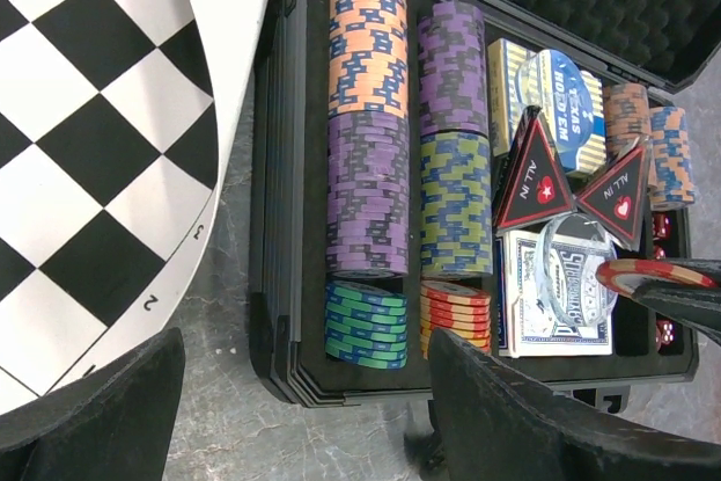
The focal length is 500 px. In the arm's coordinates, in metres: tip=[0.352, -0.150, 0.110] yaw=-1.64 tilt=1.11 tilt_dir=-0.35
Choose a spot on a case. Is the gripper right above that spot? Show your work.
Case: at (642, 41)
Spot straight below the gripper: (204, 349)
Gap right in the image ~ 0.296 m
Gap up in the image ~ 0.219 m
Image right, in the arm's axes = (cos(yaw), sin(yaw)) = (cos(-1.64), sin(-1.64)) = (-0.069, -0.998)
Image up, in the arm's axes = (-sin(yaw), cos(yaw)) = (0.998, -0.069)
Move = gap right * image right + gap up * image up = 0.296 * (-0.069, -0.998) + 0.219 * (0.998, -0.069) = (0.198, -0.311) m
Target = tip + move = (0.352, -0.150) + (0.198, -0.311) = (0.550, -0.461) m
Distance to move = sqrt(0.198**2 + (-0.311)**2) = 0.369 m
Lined up (within 0.02 m)? 0.369 >= 0.02, so no
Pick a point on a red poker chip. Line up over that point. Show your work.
Red poker chip: at (623, 275)
Spot straight below the gripper: (204, 349)
Gap right in the image ~ 0.120 m
Gap up in the image ~ 0.025 m
Image right, in the arm's axes = (cos(yaw), sin(yaw)) = (cos(-1.64), sin(-1.64)) = (-0.069, -0.998)
Image up, in the arm's axes = (-sin(yaw), cos(yaw)) = (0.998, -0.069)
Move = gap right * image right + gap up * image up = 0.120 * (-0.069, -0.998) + 0.025 * (0.998, -0.069) = (0.017, -0.121) m
Target = tip + move = (0.352, -0.150) + (0.017, -0.121) = (0.369, -0.271) m
Distance to move = sqrt(0.017**2 + (-0.121)**2) = 0.122 m
Lined up before moving (within 0.02 m)? 0.122 >= 0.02, so no
